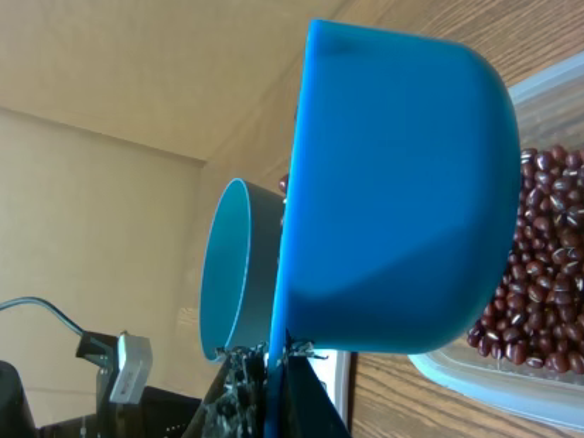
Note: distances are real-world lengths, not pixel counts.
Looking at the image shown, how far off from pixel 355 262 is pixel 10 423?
33.7cm

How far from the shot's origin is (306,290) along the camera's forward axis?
92 millimetres

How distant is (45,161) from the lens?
1184mm

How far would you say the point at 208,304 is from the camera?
0.475m

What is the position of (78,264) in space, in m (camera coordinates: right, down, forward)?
(-0.551, 0.118, 1.170)

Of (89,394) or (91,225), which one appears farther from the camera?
(91,225)

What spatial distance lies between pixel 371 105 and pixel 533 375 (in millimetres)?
151

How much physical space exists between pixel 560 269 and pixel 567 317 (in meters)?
0.020

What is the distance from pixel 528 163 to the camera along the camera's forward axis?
0.665 feet

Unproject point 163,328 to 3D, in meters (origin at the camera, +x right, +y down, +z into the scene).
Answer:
(-0.342, 0.290, 1.216)

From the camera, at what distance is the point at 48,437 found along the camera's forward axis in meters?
0.361

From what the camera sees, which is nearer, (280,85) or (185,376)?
(280,85)

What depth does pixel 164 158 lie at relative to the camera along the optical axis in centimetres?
129.7

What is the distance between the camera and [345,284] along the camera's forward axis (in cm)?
9.3

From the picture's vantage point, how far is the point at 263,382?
3.05 inches

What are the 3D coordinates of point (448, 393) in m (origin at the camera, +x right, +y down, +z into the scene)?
(0.094, 0.104, 0.280)

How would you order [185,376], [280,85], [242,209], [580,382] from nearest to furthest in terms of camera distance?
[580,382]
[242,209]
[280,85]
[185,376]

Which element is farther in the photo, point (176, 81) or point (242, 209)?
point (176, 81)

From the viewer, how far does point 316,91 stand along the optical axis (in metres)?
0.094

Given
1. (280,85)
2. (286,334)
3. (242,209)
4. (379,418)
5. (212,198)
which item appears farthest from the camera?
(212,198)

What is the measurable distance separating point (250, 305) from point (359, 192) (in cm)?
26.7

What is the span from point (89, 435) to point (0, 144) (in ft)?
3.459

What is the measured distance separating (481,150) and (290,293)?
0.048 meters
